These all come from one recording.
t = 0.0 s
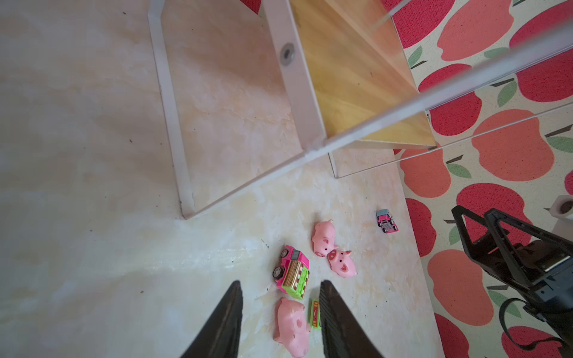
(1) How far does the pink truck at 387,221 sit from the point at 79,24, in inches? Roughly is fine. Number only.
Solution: 21
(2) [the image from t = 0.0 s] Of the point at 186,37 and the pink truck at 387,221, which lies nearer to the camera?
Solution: point at 186,37
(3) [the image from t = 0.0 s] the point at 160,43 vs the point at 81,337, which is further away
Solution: point at 160,43
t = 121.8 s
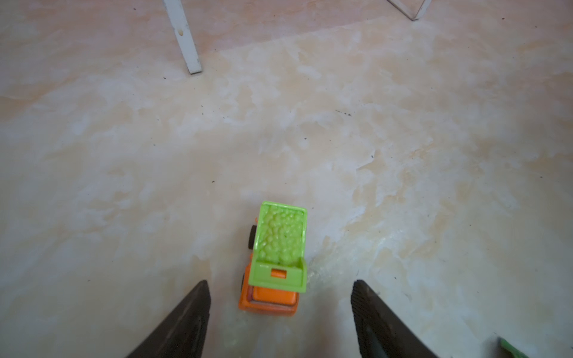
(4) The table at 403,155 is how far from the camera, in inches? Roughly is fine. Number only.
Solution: 6
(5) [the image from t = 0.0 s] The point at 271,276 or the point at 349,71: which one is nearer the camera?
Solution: point at 349,71
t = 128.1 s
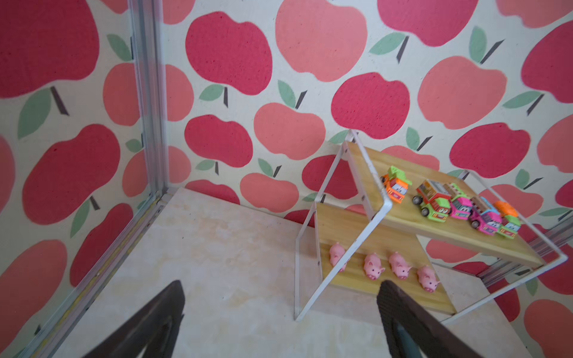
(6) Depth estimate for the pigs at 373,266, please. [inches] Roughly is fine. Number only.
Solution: 15
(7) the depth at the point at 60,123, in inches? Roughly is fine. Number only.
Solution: 12
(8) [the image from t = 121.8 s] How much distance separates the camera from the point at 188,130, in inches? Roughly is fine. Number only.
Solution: 6
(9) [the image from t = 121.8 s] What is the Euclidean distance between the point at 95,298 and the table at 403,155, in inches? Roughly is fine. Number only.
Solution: 9
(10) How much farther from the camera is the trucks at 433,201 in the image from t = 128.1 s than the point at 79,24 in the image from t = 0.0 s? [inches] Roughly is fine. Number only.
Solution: 5
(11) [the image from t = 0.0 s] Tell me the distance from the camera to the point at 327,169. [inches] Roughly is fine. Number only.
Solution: 15
